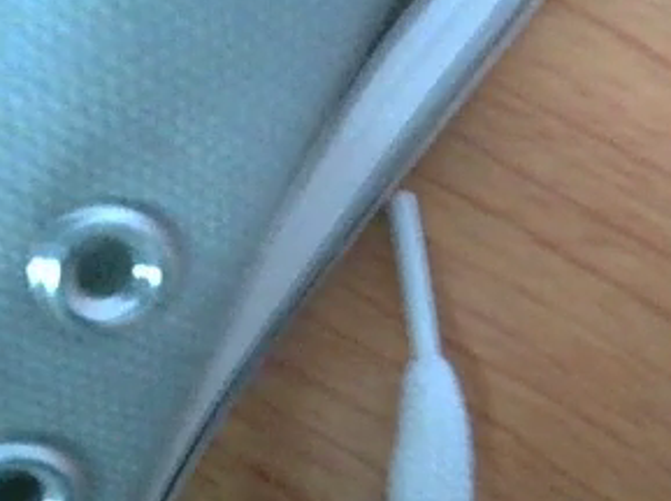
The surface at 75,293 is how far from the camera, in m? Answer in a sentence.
The surface at 75,293 lies at roughly 0.064 metres from the camera.
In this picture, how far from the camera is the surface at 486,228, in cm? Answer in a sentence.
Along the camera's viewing axis, the surface at 486,228 is 9.8 centimetres out.
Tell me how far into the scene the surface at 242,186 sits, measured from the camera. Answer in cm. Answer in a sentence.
The surface at 242,186 has a depth from the camera of 6.8 centimetres.
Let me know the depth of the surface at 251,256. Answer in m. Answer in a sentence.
The surface at 251,256 lies at roughly 0.072 metres from the camera.
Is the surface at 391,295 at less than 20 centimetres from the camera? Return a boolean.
true
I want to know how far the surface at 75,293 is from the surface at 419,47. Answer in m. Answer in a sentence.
Going straight from the surface at 75,293 to the surface at 419,47 covers 0.040 metres.
